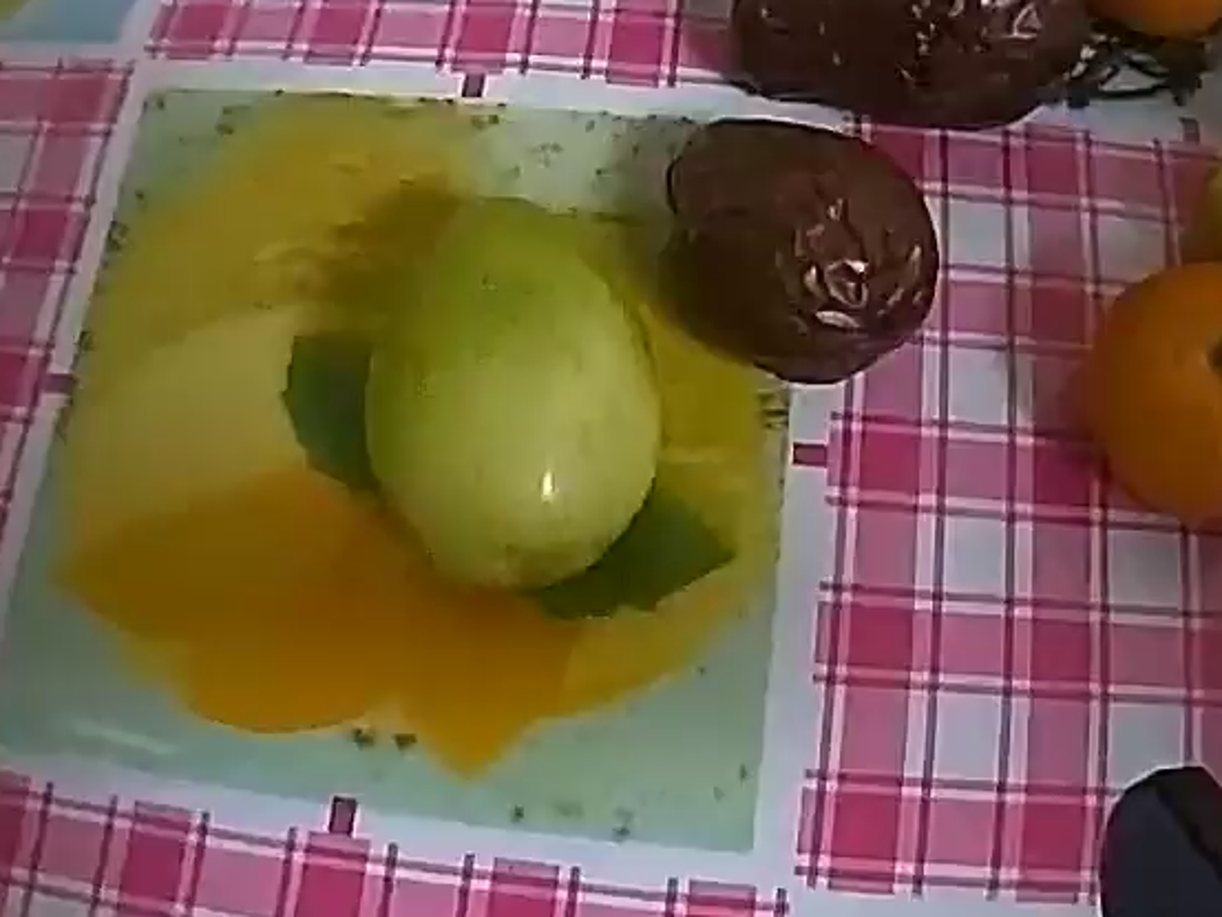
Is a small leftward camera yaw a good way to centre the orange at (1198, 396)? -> no
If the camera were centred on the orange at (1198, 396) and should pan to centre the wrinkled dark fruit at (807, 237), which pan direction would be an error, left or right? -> right
